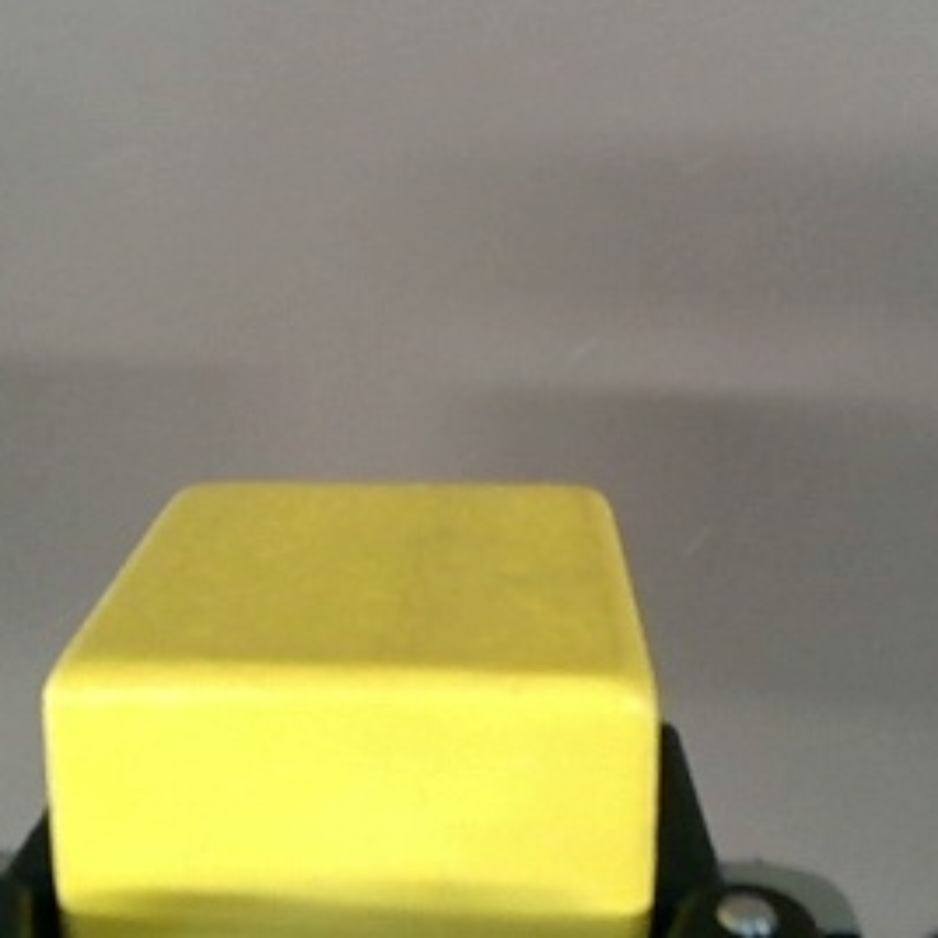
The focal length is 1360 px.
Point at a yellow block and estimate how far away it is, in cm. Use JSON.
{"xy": [351, 715], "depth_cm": 10.7}
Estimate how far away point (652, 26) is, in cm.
23.8
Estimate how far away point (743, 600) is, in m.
0.268
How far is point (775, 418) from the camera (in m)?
0.257
